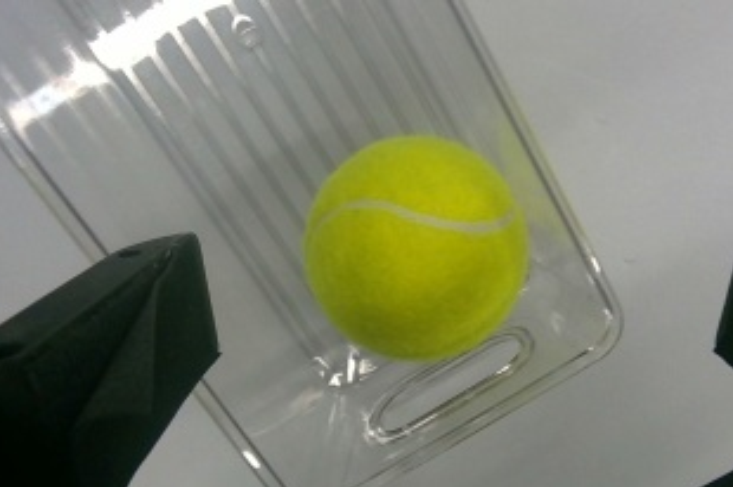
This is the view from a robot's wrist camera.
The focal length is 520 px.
Operator: Were the photo printed and hung upside down on a wall, which of the ball or the slot handle would be seen nearer the ceiling?
Robot: the slot handle
Operator: If a robot cleared objects in order of distance from the camera, nearest first, would the slot handle be cleared before the ball?
Robot: no
